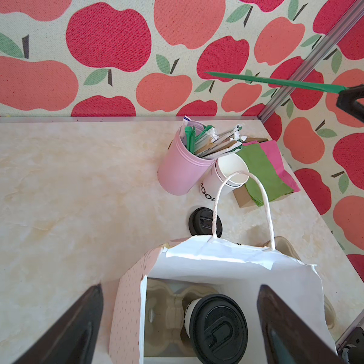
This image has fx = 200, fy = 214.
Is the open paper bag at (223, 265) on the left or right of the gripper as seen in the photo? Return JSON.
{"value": "right"}
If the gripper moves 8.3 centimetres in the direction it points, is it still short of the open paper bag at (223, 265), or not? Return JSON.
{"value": true}
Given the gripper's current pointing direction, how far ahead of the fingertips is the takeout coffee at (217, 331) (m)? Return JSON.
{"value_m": 0.105}
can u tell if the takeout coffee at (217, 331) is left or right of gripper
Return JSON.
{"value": "right"}
